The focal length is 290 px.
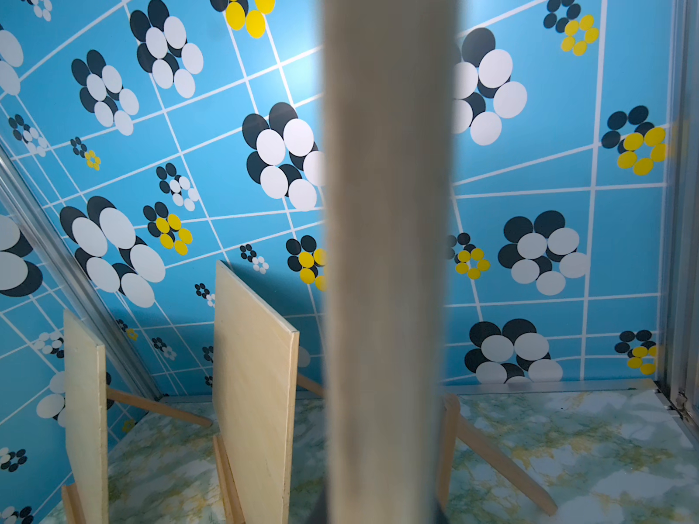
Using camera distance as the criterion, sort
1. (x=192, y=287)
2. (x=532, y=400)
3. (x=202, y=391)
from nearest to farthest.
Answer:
(x=532, y=400)
(x=192, y=287)
(x=202, y=391)

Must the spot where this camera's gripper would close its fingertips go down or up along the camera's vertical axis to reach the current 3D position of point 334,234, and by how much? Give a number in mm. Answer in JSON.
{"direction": "up", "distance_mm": 54}

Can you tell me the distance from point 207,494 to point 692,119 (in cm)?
86.2

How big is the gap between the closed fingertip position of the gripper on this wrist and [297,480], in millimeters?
500

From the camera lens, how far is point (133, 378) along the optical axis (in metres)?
0.823

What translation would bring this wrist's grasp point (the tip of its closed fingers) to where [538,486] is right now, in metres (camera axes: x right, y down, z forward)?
(0.210, 0.190, 0.233)

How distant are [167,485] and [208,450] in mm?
77

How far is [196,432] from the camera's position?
66.8cm

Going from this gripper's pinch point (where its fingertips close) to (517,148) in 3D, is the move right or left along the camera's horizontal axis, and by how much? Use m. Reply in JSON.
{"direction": "right", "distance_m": 0.230}

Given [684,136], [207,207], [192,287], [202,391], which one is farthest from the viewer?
[202,391]

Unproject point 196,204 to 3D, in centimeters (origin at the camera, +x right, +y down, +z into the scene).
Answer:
(-30.1, -10.7, 59.2)

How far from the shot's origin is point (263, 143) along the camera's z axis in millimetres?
507

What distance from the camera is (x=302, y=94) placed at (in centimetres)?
45.9

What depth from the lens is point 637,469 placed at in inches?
13.99

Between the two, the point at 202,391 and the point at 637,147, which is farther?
the point at 202,391

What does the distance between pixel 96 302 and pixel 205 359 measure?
1.000ft

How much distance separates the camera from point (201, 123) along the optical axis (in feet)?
1.721

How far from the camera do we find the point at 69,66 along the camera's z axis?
550 millimetres

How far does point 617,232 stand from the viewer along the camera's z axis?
0.400 m

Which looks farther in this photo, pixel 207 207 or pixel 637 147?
pixel 207 207

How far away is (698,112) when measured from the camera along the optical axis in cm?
31.3

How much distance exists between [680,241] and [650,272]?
0.177 feet

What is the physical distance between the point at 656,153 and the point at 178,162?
74.8 cm

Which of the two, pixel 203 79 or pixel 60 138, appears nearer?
pixel 203 79

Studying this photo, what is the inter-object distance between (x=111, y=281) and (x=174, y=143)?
40.7 centimetres

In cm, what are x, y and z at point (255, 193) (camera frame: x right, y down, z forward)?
(-17.2, -11.9, 54.8)

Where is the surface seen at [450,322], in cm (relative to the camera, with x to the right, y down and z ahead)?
(18.6, 10.3, 52.7)
